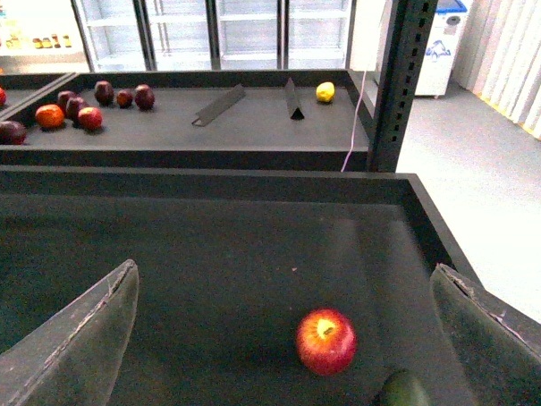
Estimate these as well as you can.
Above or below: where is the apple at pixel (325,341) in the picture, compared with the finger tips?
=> The apple at pixel (325,341) appears below the finger tips in the picture.
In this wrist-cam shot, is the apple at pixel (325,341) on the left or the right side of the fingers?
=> Looks like right.
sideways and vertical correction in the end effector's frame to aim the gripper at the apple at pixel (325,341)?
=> The gripper should go 8.3cm to the right and 32.3cm down.
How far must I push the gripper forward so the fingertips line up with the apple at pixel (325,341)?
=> 22.7cm from the fingertips.
